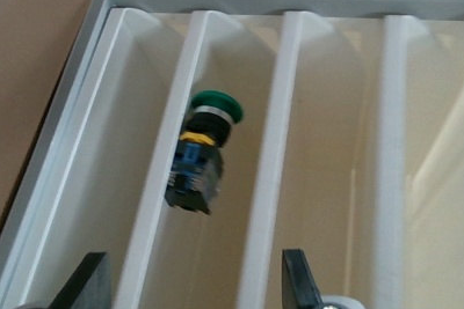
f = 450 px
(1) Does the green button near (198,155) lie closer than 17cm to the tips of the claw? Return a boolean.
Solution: True
